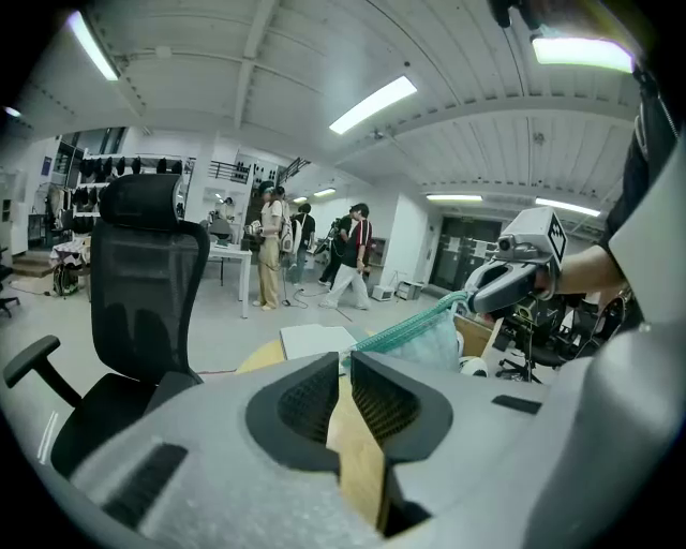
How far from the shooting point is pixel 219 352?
3.624ft

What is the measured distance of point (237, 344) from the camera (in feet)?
4.175

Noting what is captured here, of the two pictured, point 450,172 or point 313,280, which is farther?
point 313,280

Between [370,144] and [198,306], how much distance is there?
3540mm

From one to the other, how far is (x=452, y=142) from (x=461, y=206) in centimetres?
280.2

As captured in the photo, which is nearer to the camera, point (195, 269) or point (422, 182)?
point (195, 269)

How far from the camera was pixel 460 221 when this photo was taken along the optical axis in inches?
176.29

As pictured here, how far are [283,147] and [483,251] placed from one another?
5.905 meters

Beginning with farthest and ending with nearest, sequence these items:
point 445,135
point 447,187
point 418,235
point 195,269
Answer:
point 418,235 → point 447,187 → point 445,135 → point 195,269

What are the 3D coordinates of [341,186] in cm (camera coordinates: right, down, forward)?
(-5.0, -272.8, 473.9)

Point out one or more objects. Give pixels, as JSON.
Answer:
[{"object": "pouch", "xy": [422, 338]}]

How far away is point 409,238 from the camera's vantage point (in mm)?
3991

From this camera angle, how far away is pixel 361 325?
2271mm

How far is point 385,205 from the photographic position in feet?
12.111

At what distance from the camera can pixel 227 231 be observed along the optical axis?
105.38 inches

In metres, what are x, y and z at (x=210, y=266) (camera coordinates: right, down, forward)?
(-2.955, -0.133, 3.021)

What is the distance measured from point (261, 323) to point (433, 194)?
162.92 inches

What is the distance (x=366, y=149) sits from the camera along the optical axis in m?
2.450
